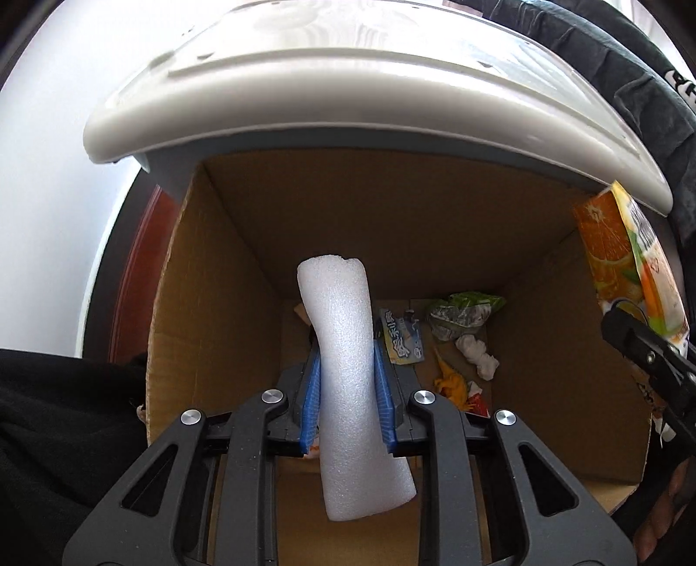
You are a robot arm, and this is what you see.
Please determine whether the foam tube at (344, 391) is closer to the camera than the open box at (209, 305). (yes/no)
yes
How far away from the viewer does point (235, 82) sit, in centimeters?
around 9.4 centimeters
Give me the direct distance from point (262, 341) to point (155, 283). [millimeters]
around 310 millimeters
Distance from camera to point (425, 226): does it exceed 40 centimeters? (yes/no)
no
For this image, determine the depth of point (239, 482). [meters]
around 0.042 meters
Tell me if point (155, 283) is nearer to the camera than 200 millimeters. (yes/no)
no
